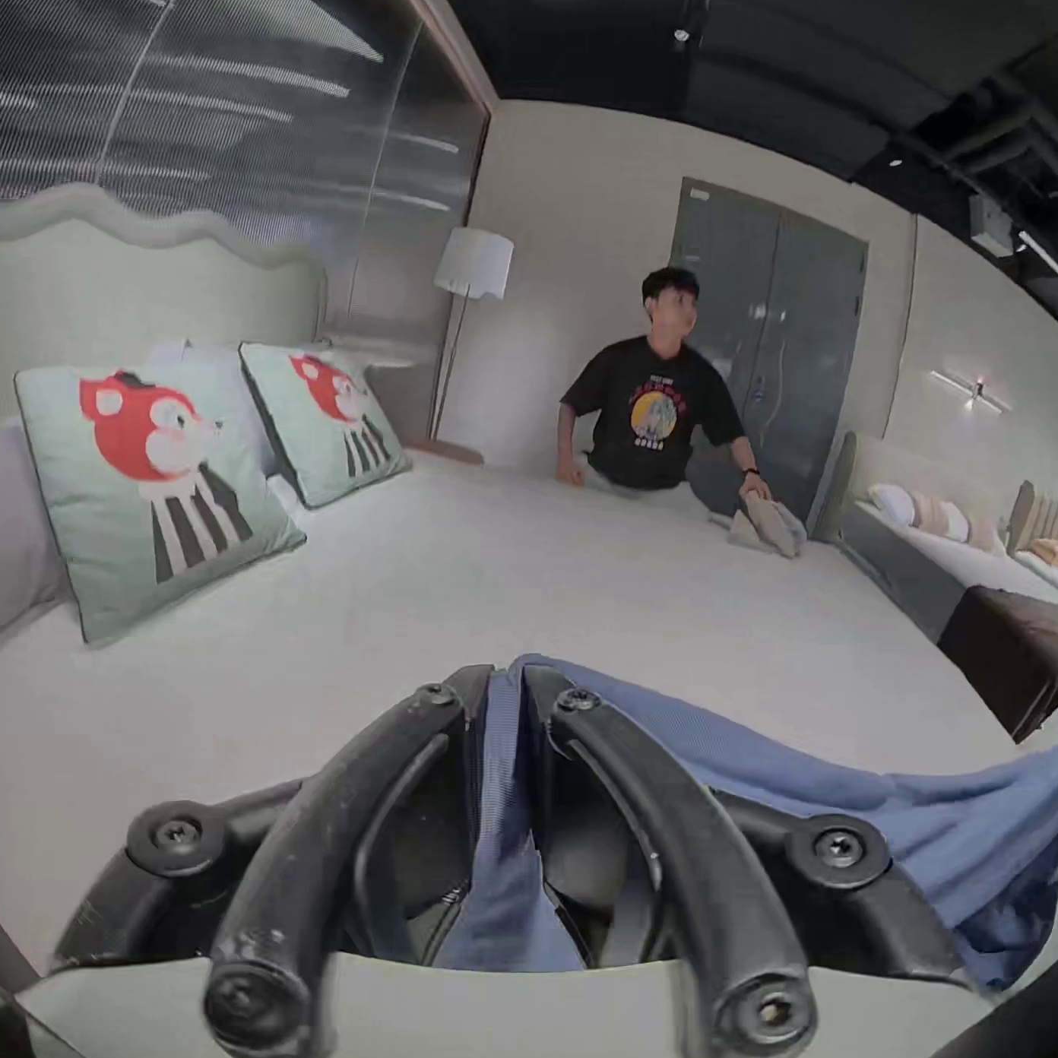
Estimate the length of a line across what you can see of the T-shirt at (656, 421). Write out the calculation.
True size ≈ 51.2 cm
Endpoints: (601, 350), (687, 461)
Size in pixels = √((687 − 601)² + (461 − 350)²) = 140 px
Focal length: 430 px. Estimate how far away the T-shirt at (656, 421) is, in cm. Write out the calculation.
Distance = focal length × true size ÷ size in pixels = 430 × 51.2 ÷ 140 = 157.3 cm
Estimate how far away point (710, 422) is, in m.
1.44
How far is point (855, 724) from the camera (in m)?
0.45
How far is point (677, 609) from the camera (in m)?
0.72
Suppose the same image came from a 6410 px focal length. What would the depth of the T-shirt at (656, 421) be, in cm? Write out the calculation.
Distance = focal length × true size ÷ size in pixels = 6410 × 51.2 ÷ 140 = 2344.2 cm
